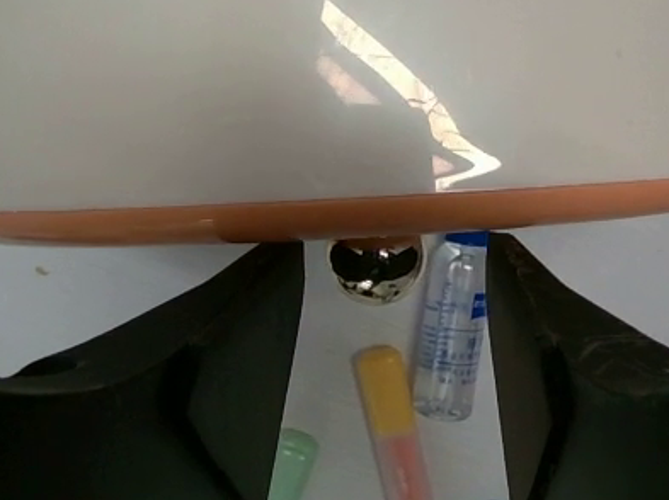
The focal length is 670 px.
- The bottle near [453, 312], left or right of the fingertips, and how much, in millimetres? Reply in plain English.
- Taken left-right from the claw, the bottle near [453, 312] is located 24 mm right.
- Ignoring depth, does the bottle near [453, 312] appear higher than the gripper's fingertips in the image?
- No.
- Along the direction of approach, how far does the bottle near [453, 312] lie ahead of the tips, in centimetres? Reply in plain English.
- The axial distance from the jaws to the bottle near [453, 312] is 8 cm.
